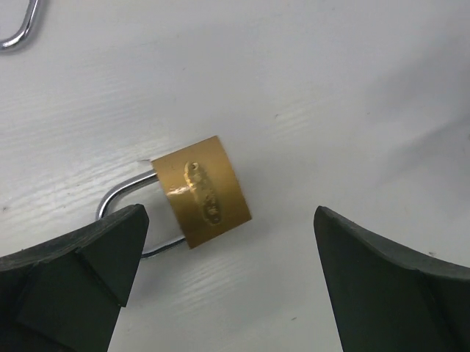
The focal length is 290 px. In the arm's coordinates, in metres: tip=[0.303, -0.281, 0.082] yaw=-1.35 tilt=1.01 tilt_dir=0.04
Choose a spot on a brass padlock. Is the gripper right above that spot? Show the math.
Brass padlock: pixel (196, 176)
Going straight down, the gripper lands at: (212, 208)
Error right in the image ~ -0.011 m
Error up in the image ~ 0.022 m
Image right, in the arm's axes = (cos(yaw), sin(yaw)) = (cos(-1.35), sin(-1.35)) = (0.219, -0.976)
Image up, in the arm's axes = (-sin(yaw), cos(yaw)) = (0.976, 0.219)
Move = error right * image right + error up * image up = -0.011 * (0.219, -0.976) + 0.022 * (0.976, 0.219) = (0.019, 0.016) m
Target = tip + move = (0.303, -0.281) + (0.019, 0.016) = (0.322, -0.265) m
Length of the move = sqrt(0.019**2 + 0.016**2) = 0.025 m
Lined up (within 0.02 m)? 0.025 >= 0.02, so no
